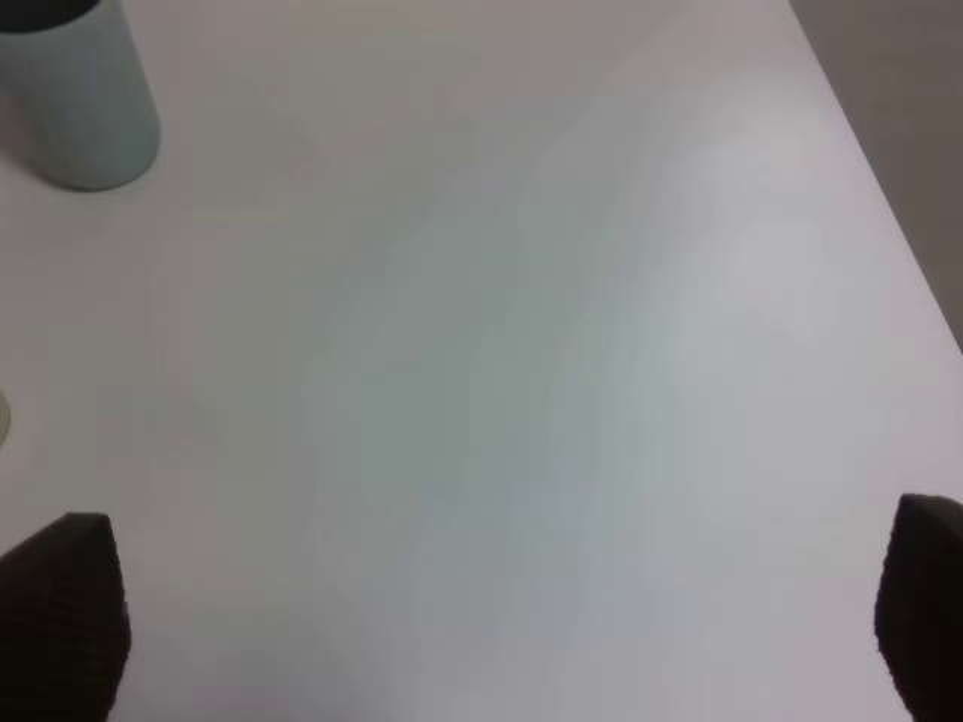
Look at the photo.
What side-to-side motion aligns the claw with the teal cup seen at 74,91?
Options: 18 centimeters to the right | 18 centimeters to the left
Answer:
18 centimeters to the left
Give the along-axis distance from the fingertip plane to the teal cup seen at 74,91.
Options: 33 centimeters | 64 centimeters
Answer:
33 centimeters
From the end effector's own viewpoint, up or down to point at the teal cup seen at 74,91?
Options: down | up
Answer:
up
